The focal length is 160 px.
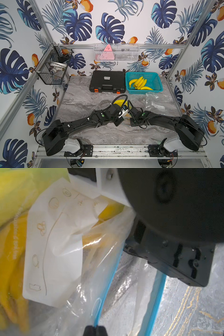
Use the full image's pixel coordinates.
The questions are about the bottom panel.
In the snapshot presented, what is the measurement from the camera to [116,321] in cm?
20.6

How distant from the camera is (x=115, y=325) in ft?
0.672

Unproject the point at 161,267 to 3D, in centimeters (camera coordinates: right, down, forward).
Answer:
(4.5, 1.3, 15.2)

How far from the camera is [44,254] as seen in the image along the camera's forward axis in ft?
0.453

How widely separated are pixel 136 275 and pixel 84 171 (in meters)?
0.142

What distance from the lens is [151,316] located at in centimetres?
21.5

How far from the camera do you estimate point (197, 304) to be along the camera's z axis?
8.98 inches

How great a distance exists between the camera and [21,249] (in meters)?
0.151

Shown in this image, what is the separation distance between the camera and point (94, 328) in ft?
0.299

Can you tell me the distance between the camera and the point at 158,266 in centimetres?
15.2

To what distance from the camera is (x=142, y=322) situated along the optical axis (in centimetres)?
21.1

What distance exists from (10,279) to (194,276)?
0.178 metres

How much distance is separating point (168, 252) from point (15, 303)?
0.161m

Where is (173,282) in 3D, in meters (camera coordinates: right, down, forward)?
(0.083, 0.039, 0.229)

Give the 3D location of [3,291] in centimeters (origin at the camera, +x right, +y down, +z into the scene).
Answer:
(-11.2, 3.9, 15.4)

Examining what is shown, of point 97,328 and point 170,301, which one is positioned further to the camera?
point 170,301

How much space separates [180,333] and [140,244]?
14.9cm
